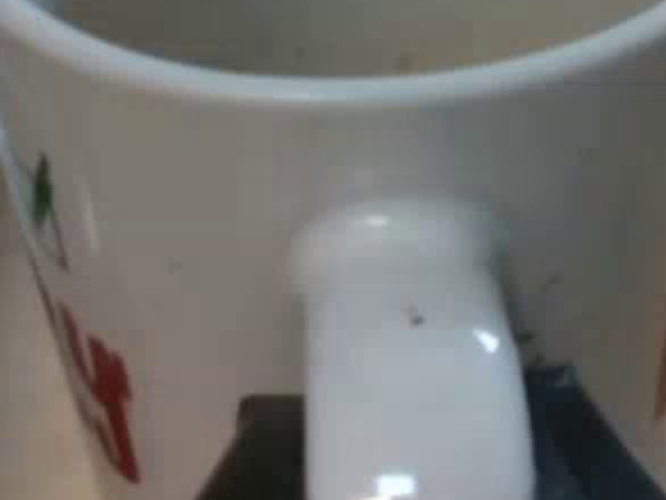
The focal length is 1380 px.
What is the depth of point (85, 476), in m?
0.23
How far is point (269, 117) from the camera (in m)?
0.11
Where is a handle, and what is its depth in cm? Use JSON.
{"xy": [419, 453], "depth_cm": 9.3}
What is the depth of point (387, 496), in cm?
9.1
